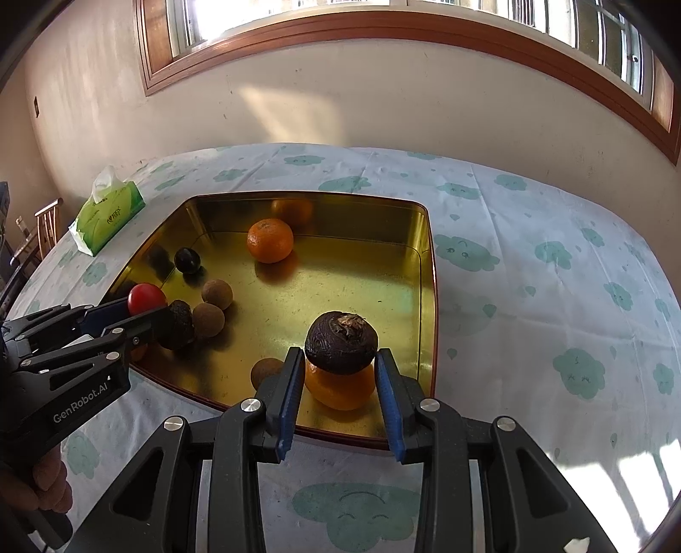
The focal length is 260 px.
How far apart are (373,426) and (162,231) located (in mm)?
240

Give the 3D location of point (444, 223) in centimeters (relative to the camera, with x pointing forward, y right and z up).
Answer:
(25.8, 11.3, 7.0)

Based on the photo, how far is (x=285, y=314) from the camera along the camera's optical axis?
19.1cm

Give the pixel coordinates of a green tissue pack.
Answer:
(108, 217)

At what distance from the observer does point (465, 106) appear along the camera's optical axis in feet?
1.24

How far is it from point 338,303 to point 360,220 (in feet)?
0.25

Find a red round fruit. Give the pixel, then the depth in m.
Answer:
(147, 298), 0.144 m

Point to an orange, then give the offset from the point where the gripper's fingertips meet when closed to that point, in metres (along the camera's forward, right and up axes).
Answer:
(340, 386), offset (-0.004, 0.000, -0.013)

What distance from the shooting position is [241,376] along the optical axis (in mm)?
160

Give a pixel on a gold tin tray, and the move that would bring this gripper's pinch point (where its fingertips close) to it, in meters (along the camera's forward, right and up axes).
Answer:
(340, 273), offset (0.086, 0.001, 0.049)

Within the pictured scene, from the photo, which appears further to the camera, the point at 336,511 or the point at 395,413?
the point at 336,511

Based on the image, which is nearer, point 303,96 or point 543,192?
point 543,192

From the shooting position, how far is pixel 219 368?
0.535 ft

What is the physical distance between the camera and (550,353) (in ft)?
0.49

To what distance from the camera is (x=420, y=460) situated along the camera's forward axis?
6.2 cm

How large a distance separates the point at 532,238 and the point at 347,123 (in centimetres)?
44.2

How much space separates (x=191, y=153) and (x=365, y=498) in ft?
2.30

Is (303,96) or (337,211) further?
(303,96)

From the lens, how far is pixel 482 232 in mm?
246

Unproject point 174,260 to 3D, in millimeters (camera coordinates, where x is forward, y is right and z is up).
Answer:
(215, -157, 27)

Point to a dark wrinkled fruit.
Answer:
[340, 341]

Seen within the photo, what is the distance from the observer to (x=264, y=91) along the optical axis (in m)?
0.47
